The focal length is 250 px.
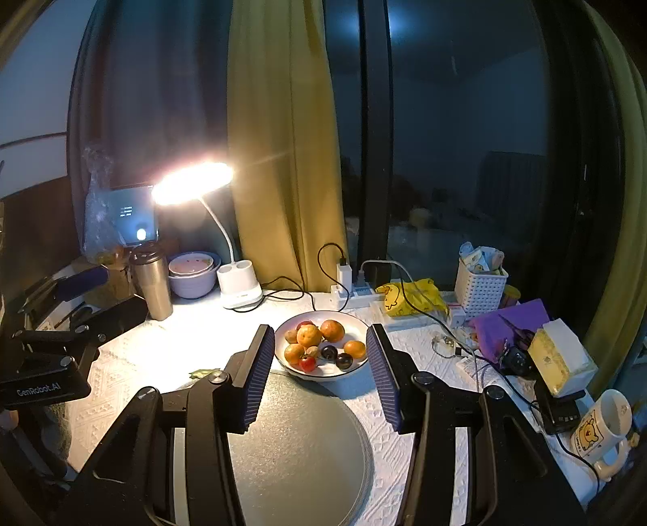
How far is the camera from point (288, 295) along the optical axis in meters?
0.610

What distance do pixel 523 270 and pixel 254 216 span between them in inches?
36.35

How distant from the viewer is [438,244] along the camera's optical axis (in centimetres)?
64.4

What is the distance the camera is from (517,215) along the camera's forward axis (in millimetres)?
608

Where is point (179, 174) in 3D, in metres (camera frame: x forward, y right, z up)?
(0.358, -0.241, 0.154)

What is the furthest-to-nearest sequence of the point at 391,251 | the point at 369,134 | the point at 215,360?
1. the point at 391,251
2. the point at 369,134
3. the point at 215,360

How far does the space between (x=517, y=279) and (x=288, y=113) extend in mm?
914

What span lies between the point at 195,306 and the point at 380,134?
59.8 cm

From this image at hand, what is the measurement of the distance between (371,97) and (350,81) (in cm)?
6.3

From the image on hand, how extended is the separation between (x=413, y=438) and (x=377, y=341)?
262mm

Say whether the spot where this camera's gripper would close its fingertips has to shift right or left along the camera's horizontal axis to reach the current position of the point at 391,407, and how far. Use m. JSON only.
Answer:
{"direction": "right", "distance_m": 0.023}

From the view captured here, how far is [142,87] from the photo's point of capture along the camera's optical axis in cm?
40.6

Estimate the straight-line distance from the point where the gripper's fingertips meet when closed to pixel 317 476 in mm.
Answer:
226

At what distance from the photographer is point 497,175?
55.7 centimetres

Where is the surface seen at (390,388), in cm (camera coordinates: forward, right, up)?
(7.7, 2.4, -4.3)

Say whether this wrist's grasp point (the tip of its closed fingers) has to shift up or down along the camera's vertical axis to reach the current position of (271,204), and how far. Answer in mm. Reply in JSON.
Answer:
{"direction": "up", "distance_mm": 165}

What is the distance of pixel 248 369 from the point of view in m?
0.080

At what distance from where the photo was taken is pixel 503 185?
0.569 meters

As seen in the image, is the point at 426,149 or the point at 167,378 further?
the point at 426,149

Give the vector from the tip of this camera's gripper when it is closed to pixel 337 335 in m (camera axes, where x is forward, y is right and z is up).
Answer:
(0.296, 0.029, -0.087)

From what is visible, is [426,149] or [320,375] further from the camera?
[426,149]

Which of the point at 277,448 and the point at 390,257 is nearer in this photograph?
the point at 277,448

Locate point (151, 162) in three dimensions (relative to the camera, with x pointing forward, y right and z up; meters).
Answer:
(0.509, -0.447, 0.271)

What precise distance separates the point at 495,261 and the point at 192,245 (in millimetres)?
770

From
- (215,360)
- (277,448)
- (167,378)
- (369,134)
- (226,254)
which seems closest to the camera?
(277,448)

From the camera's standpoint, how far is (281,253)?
1.921 feet

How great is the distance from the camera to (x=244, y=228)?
1.868 ft
